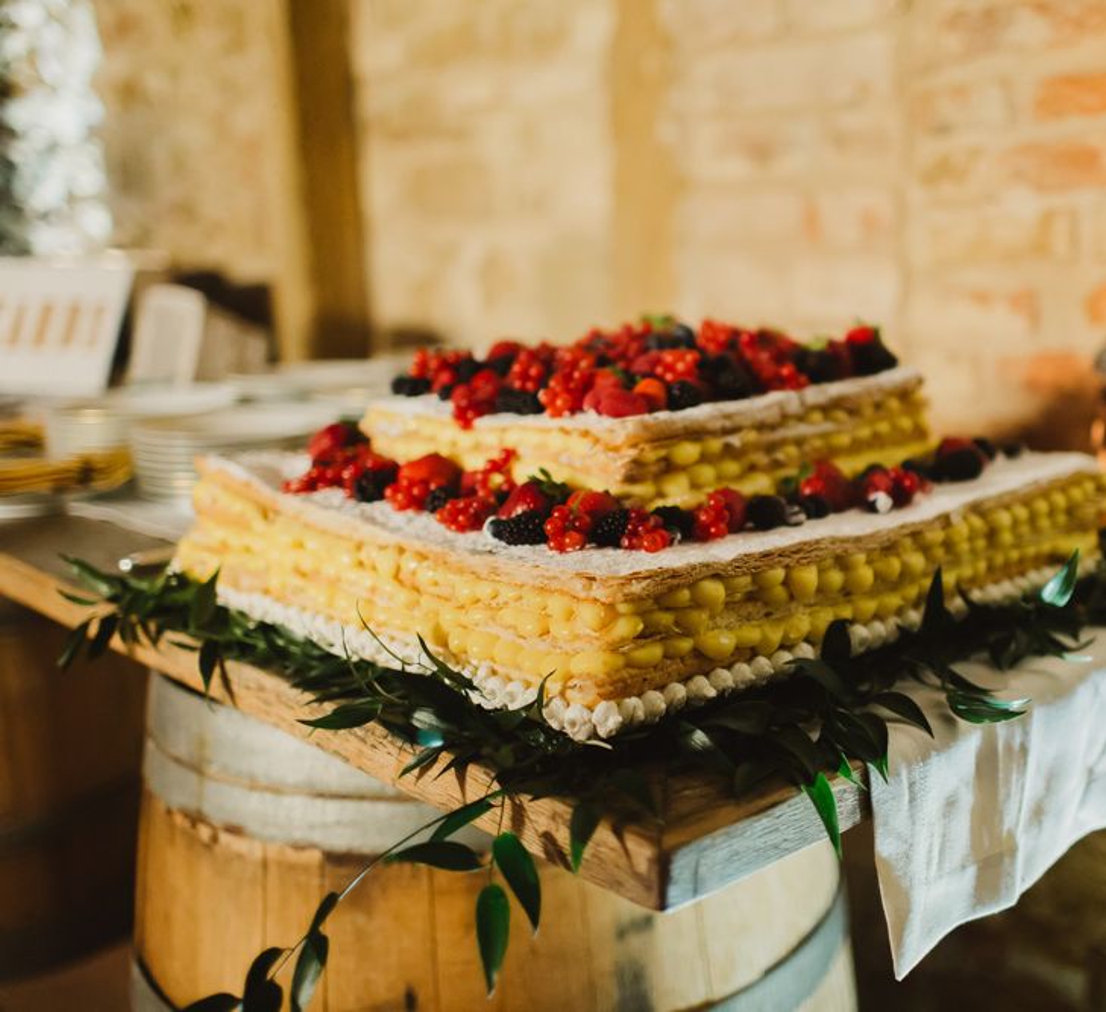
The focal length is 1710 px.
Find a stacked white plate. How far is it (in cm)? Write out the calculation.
Position in the image: (213, 437)
Edge pixels: (134, 463), (329, 407)
Size in the image = sqrt((329 - 134)^2 + (463 - 407)^2) = 203 px
Physical size: about 21.8 cm
Distance from the camera = focal length * physical size / size in the image = 1710 * 21.8 / 203 = 183.6 cm
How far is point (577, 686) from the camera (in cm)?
110.5
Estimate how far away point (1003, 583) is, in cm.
133.6
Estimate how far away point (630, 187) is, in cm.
225.1
